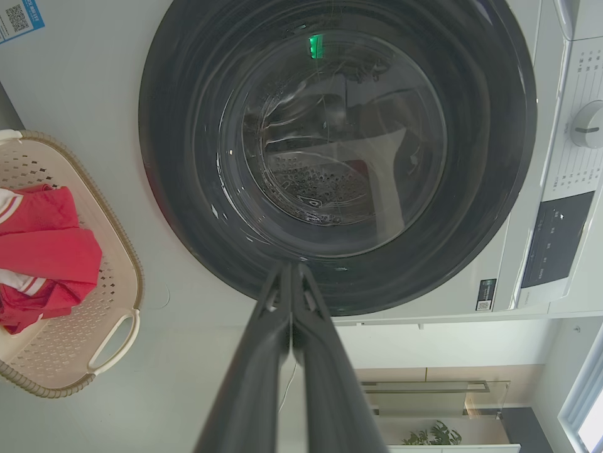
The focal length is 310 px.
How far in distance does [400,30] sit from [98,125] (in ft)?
1.272

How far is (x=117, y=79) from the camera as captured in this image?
361 mm

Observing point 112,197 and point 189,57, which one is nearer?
point 189,57

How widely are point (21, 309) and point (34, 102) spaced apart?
0.870ft

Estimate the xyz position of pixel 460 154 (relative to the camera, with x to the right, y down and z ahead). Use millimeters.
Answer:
(186, -83, 359)

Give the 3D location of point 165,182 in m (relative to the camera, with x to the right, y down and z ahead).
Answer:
(-0.174, -0.056, 0.389)

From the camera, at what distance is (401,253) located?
0.418 metres

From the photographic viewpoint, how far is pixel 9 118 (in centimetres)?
40.2

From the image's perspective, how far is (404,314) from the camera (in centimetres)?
45.5

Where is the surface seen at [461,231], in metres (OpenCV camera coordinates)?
(0.194, 0.007, 0.374)

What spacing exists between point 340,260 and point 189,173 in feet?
0.779

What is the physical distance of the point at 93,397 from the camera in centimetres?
53.6

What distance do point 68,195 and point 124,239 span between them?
0.094m

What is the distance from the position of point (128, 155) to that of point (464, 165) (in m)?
0.430

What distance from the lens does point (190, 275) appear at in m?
0.516

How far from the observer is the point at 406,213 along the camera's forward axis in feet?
1.378

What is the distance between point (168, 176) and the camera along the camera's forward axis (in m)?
0.386

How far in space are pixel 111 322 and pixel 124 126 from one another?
262 mm

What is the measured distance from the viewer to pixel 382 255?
0.428m
